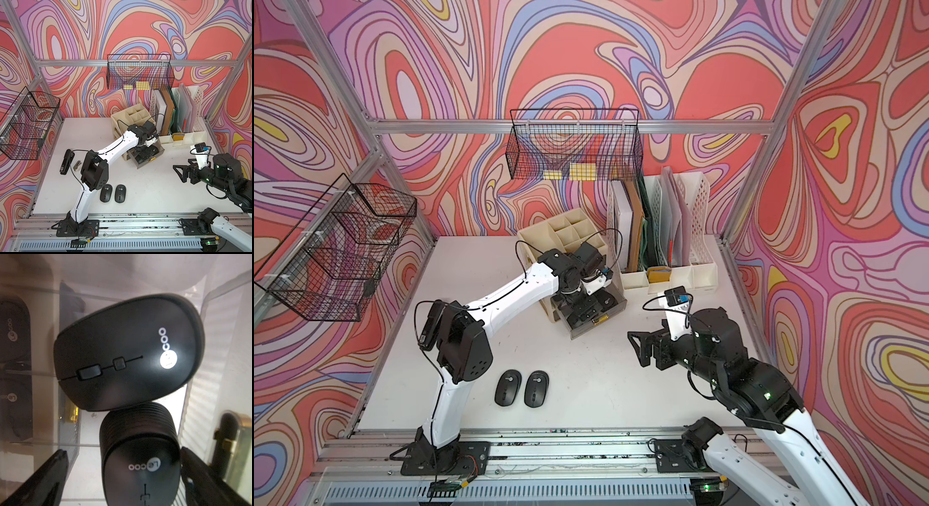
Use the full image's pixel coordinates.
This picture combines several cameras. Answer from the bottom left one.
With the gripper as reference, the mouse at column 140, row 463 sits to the right.
